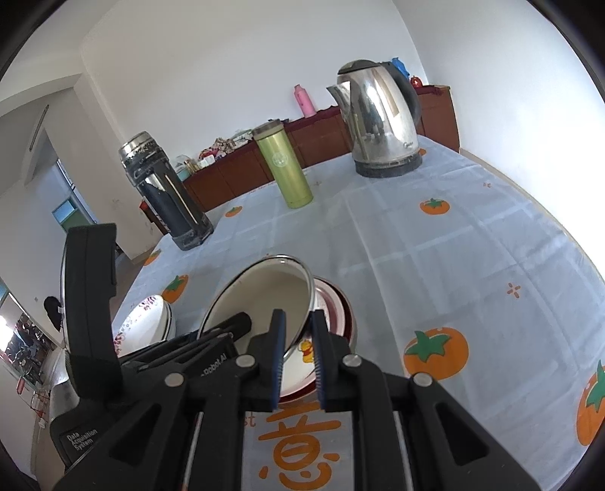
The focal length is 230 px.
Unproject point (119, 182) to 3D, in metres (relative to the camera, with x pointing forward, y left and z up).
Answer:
(2.525, 2.576, 1.111)

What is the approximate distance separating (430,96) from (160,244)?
93.94 inches

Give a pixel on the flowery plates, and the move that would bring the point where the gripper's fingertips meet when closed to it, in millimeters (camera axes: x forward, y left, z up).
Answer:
[151,313], offset (239, 272, -67)

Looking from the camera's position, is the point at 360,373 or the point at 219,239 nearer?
the point at 360,373

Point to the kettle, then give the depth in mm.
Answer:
[382, 116], 369 mm

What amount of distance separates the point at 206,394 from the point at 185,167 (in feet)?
8.912

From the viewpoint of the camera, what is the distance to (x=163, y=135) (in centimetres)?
219.4

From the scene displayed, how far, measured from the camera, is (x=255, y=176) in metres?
2.170

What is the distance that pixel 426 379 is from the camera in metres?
0.063

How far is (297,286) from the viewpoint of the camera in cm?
16.8

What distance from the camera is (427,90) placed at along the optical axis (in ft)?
4.846

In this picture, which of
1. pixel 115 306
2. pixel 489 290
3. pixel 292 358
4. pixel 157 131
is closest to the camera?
pixel 292 358

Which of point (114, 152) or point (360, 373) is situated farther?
point (114, 152)

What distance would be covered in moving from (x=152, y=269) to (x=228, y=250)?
12.70 inches

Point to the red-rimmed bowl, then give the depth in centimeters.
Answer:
(340, 313), 17.5 centimeters

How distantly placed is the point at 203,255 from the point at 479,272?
1.694ft

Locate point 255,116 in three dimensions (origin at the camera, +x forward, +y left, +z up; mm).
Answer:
(2108, 428, 1508)

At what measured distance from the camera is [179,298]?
416 mm

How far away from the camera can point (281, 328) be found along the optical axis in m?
0.101

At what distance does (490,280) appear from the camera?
18.6cm
